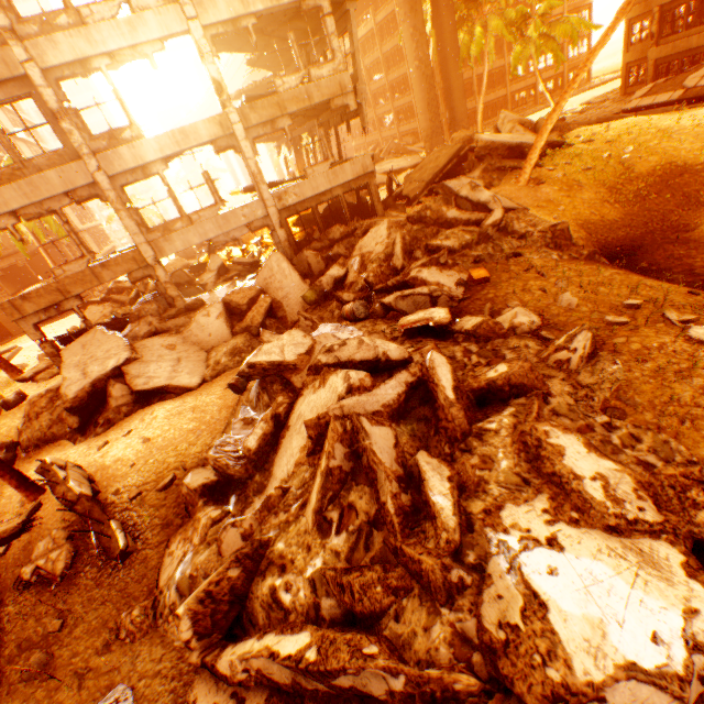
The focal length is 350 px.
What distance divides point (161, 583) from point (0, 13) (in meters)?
15.2

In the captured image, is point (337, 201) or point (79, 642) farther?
point (337, 201)

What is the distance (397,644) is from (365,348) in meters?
4.32

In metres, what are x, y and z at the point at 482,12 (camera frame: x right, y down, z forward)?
(9.83, -25.59, 26.55)

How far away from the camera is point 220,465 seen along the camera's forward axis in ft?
21.9

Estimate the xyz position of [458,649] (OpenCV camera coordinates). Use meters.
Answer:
(0.96, 2.70, 3.19)

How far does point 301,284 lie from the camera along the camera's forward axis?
533 inches

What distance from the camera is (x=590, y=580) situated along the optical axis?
318 centimetres

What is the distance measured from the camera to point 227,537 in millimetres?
5535

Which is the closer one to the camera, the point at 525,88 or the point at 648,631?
the point at 648,631

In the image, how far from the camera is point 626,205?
14828 millimetres

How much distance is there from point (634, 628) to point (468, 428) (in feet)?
8.58

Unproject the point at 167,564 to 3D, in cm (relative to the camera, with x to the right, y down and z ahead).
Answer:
(-338, 390, 645)

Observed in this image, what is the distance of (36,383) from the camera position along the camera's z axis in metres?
16.2

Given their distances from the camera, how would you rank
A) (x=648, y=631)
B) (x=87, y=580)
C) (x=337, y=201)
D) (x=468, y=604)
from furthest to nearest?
(x=337, y=201) → (x=87, y=580) → (x=468, y=604) → (x=648, y=631)

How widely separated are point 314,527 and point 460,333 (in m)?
4.92

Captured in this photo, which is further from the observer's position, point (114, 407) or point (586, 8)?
point (586, 8)

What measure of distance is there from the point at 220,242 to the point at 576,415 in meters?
13.6

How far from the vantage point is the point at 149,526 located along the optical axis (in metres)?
7.40

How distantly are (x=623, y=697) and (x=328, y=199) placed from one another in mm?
16152

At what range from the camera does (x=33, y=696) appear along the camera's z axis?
536 centimetres

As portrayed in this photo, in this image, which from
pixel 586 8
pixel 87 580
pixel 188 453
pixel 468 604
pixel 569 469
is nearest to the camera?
pixel 468 604

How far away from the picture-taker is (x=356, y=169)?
15406 millimetres
